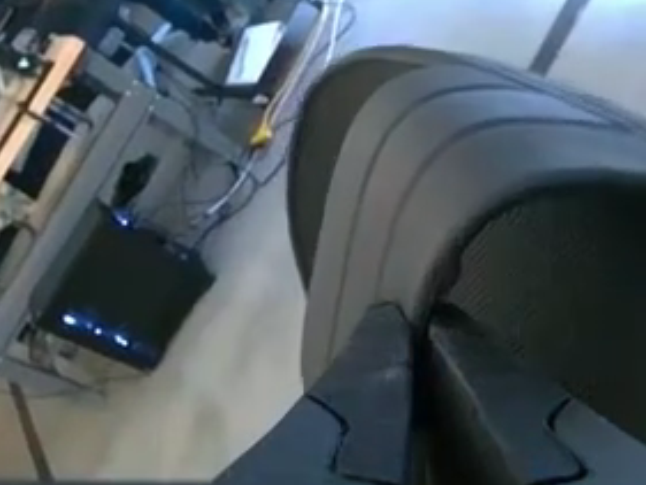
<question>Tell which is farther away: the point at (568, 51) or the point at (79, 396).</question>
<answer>the point at (79, 396)</answer>
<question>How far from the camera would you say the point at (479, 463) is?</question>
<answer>0.07 metres</answer>
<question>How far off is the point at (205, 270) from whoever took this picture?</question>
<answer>3.00 metres</answer>
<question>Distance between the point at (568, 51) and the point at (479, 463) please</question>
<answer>2.13 metres</answer>
